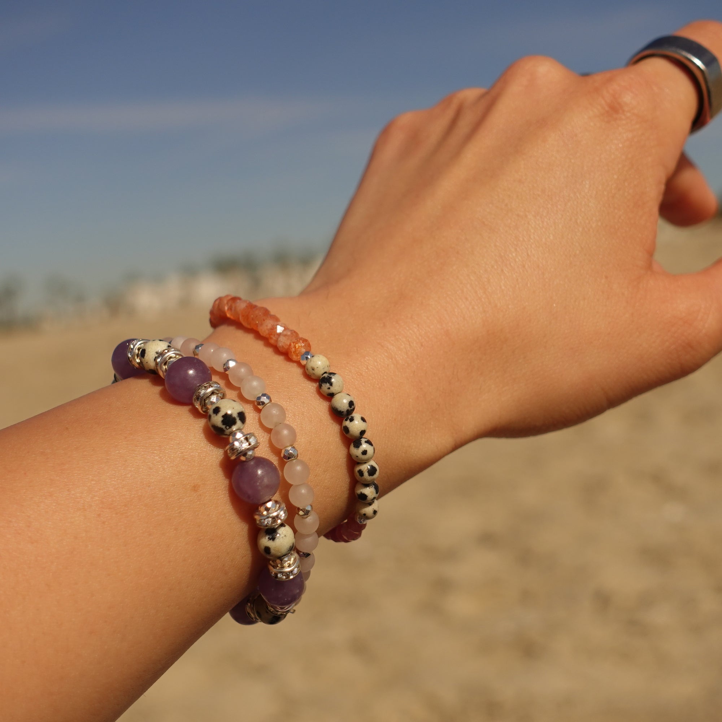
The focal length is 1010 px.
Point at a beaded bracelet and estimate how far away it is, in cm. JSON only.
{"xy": [245, 483], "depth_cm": 20.9}
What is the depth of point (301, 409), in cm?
22.7
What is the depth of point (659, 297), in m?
0.265
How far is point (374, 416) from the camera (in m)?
0.235
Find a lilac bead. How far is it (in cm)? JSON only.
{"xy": [185, 377], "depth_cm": 21.6}
